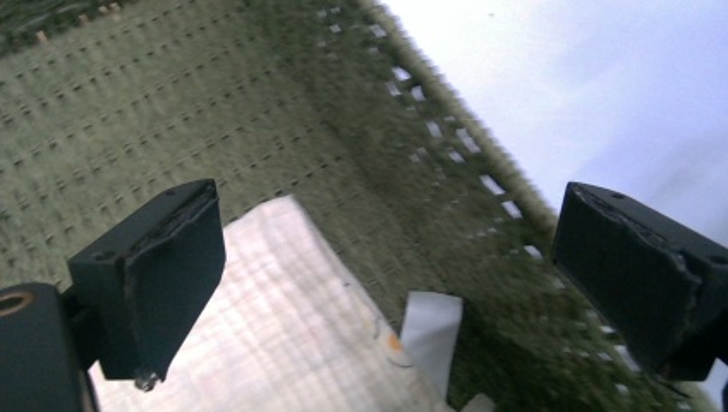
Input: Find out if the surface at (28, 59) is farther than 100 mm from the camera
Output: Yep
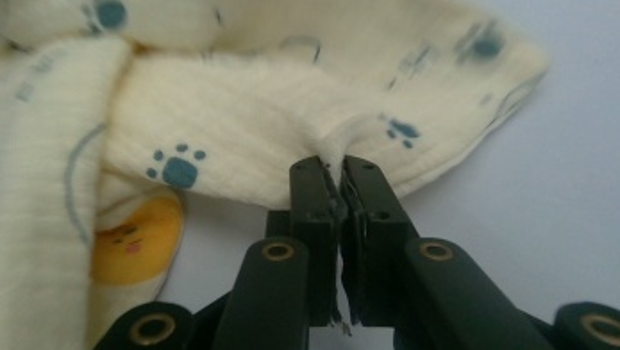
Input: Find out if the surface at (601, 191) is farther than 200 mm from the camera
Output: Nope
